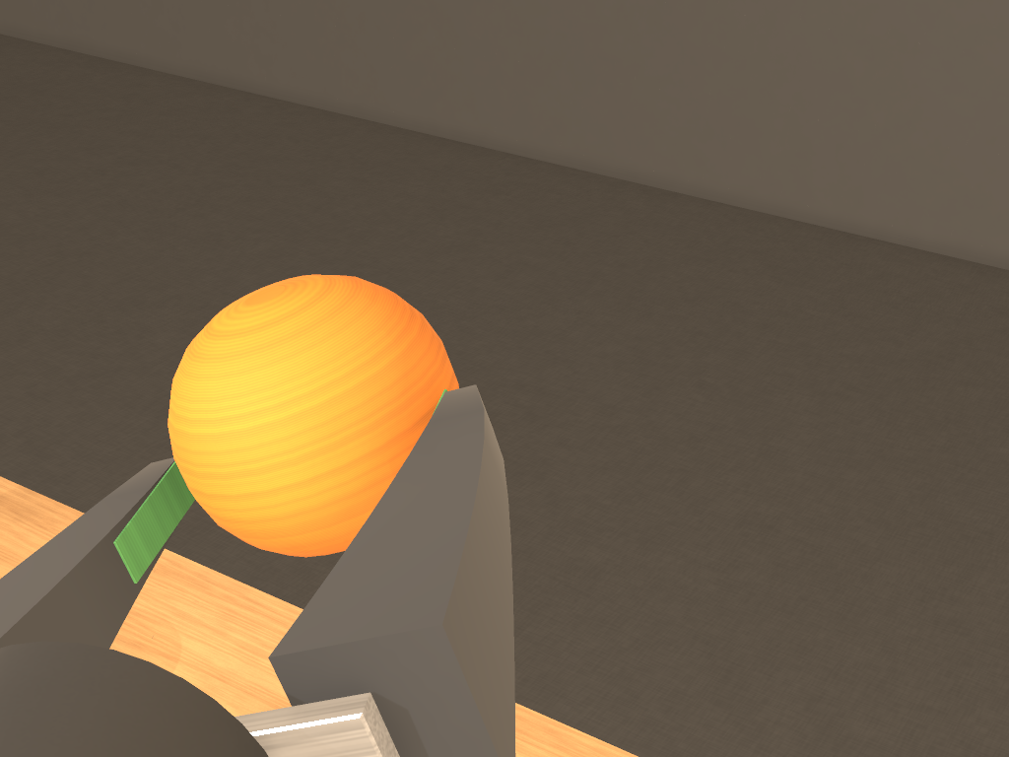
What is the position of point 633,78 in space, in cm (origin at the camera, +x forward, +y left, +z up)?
(395.7, -34.9, 81.5)

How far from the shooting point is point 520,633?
217.6 cm

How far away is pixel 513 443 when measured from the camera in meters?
2.704

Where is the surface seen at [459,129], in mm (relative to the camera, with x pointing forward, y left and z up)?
(4367, 134, 746)

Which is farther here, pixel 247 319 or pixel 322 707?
pixel 247 319

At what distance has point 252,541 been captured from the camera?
34.0 centimetres

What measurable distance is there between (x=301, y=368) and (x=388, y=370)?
20mm

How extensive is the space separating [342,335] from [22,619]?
0.090 meters

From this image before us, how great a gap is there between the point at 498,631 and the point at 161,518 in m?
0.118

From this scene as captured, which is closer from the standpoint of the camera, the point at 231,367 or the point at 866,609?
the point at 231,367

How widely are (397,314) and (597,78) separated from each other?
3785mm

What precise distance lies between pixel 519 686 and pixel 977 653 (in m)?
0.687

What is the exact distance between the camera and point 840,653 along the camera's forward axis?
84.65 inches

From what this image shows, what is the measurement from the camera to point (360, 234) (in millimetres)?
3664

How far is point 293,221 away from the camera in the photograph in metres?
3.736

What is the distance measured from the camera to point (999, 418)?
283.6cm

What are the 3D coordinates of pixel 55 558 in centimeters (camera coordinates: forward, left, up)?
(31.7, 9.8, -3.9)

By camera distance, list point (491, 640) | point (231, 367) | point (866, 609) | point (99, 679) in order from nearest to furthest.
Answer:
point (99, 679) < point (491, 640) < point (231, 367) < point (866, 609)

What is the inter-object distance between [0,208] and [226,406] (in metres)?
3.697

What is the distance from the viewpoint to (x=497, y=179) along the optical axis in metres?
4.068

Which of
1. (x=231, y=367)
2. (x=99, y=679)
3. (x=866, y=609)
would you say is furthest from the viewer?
(x=866, y=609)

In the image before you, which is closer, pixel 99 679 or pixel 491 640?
pixel 99 679

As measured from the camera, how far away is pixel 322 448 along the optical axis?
319 millimetres
